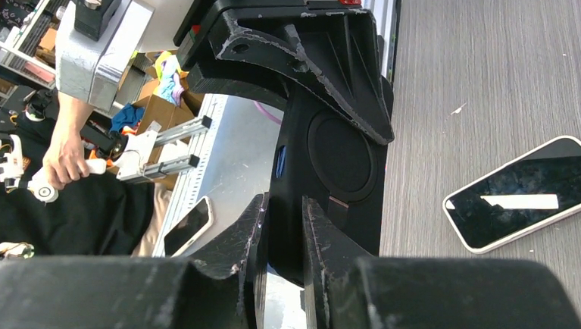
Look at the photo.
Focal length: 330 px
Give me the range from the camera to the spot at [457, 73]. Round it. About 47 centimeters from the camera.
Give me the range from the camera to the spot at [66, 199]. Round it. About 97 centimeters from the camera.
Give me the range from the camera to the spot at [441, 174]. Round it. About 42 centimeters from the camera.
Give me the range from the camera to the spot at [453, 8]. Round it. About 52 centimeters from the camera.
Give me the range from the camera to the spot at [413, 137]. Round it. About 47 centimeters from the camera.
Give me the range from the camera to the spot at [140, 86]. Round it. About 341 centimeters from the camera.
